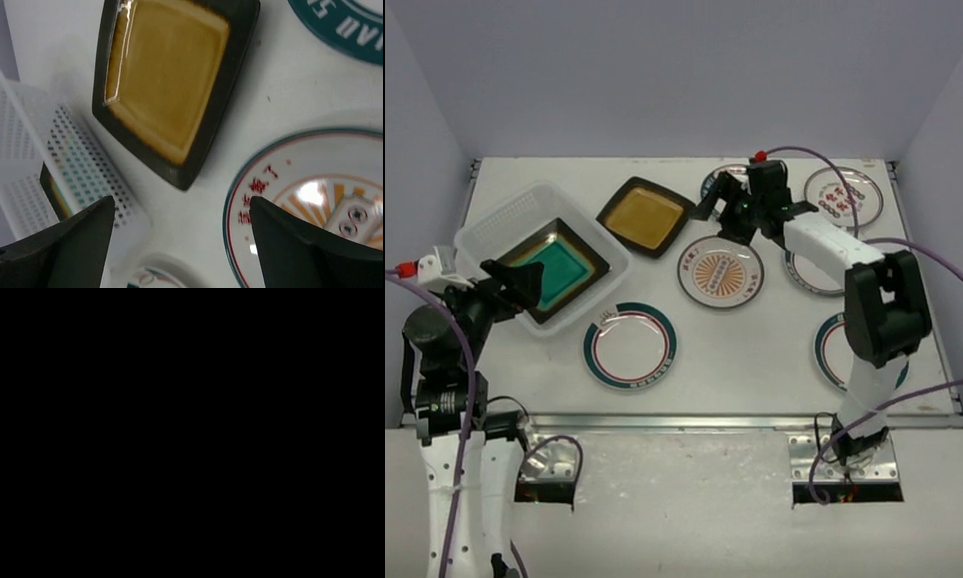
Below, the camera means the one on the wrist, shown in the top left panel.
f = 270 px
Looking at the image, does the amber square plate at (163, 76) sit to the right of the end effector?
No.
Compared with the jaws, is the sunburst plate at (305, 168) on the left or the right?
Right.
How far must the jaws travel forward to reach the level of the amber square plate at (163, 76)?
About 0.191 m.
Could you estimate how far the sunburst plate at (305, 168) is from the camera?
About 0.223 m.
